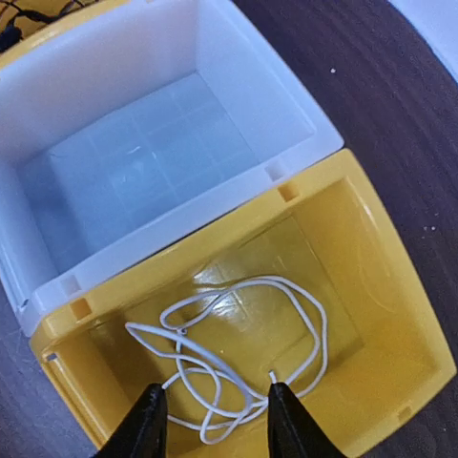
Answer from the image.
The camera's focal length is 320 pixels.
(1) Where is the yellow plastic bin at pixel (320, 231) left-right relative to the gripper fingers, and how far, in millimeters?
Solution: right by 57 millimeters
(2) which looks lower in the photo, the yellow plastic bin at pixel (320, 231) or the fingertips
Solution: the fingertips
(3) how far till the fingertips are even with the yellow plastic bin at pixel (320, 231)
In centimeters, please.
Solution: about 9.3 centimeters
